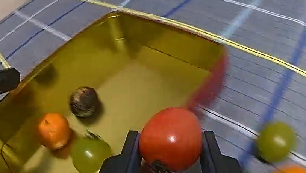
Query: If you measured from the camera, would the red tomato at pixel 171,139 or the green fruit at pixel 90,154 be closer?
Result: the red tomato
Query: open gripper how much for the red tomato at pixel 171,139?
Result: 2.9cm
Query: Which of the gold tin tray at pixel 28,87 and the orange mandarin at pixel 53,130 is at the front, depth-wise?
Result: the orange mandarin
